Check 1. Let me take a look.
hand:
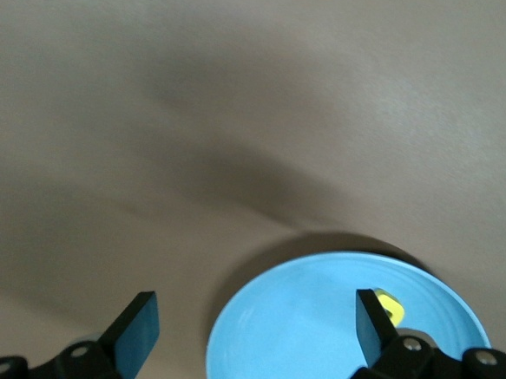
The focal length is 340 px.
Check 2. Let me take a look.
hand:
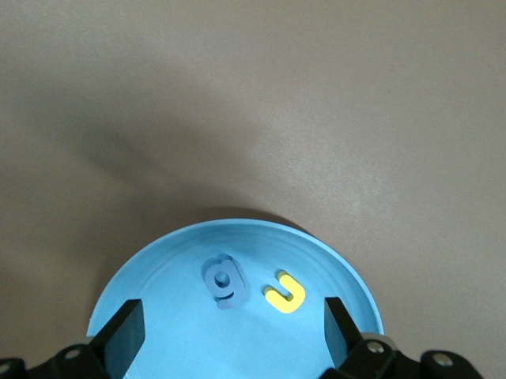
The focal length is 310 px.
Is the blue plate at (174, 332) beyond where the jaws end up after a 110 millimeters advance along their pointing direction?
No.
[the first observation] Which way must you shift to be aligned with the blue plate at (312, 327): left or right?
right
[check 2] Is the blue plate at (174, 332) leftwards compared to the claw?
Yes.
